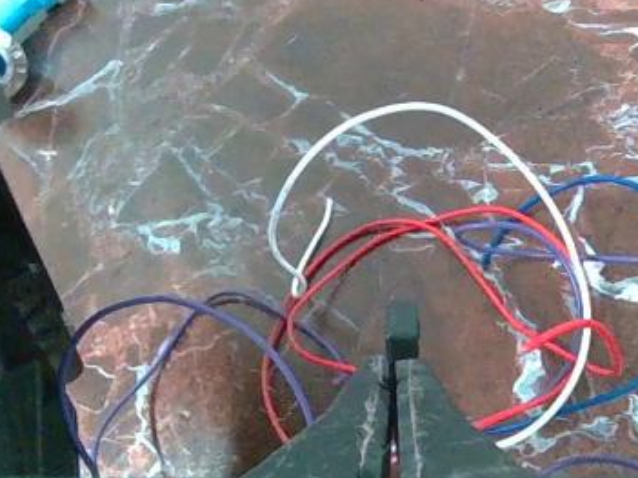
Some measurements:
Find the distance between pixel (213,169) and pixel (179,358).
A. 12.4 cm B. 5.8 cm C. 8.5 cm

C. 8.5 cm

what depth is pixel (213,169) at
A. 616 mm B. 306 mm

B. 306 mm

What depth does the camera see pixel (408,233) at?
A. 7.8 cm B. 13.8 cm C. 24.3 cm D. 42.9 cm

C. 24.3 cm

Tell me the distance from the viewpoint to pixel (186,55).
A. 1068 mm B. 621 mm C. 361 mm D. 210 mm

C. 361 mm

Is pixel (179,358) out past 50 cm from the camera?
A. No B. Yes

A. No

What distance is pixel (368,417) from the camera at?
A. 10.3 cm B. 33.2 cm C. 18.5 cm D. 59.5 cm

A. 10.3 cm

